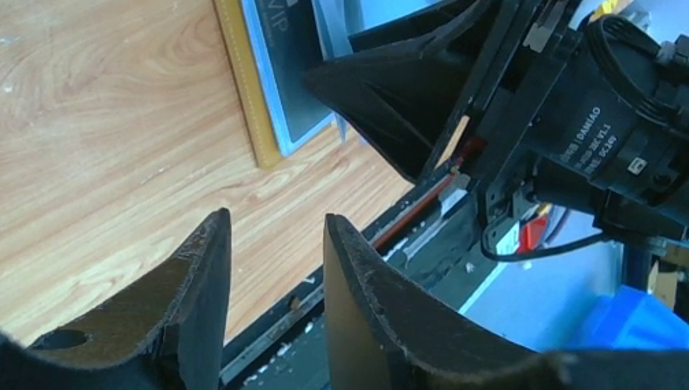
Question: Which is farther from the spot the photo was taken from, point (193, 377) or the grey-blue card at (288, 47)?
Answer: the grey-blue card at (288, 47)

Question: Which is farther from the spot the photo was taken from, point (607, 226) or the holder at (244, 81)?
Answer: point (607, 226)

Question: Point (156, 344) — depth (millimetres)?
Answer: ~70 mm

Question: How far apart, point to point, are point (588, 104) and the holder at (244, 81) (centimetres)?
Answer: ~15.5 cm

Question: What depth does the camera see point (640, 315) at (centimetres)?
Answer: ~85.7 cm

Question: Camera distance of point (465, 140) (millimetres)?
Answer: ~262 mm

